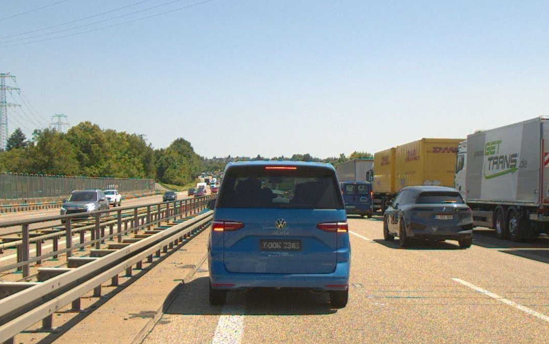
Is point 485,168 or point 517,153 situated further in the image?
point 485,168

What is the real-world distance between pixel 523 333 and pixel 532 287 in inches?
186

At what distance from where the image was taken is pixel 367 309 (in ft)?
35.3

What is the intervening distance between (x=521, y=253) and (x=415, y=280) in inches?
308

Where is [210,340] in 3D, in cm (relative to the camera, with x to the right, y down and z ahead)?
(-66, 166, 851)

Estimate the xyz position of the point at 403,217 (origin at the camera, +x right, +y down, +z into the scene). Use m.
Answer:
(3.73, 1.25, 23.78)

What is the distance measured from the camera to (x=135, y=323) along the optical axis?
903cm

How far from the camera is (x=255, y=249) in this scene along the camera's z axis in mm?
10353

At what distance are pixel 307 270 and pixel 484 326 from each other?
224 cm

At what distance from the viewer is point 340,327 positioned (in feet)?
30.7

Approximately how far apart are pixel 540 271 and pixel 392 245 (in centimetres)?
786

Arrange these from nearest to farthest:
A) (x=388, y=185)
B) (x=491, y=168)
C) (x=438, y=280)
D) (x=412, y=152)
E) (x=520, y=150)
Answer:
(x=438, y=280) < (x=520, y=150) < (x=491, y=168) < (x=412, y=152) < (x=388, y=185)

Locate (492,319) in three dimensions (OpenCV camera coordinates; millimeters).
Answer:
(2651, 1708, 9975)

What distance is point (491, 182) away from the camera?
28.9 metres

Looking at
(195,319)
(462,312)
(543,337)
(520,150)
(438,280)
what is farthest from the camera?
(520,150)

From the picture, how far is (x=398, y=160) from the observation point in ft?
159

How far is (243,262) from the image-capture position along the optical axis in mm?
10340

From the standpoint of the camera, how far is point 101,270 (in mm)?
9437

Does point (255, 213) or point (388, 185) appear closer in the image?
point (255, 213)

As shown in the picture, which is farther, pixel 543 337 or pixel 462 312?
pixel 462 312

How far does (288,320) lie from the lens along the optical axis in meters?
9.91

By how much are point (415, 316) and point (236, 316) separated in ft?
7.36

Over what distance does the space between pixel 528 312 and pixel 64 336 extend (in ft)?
19.7
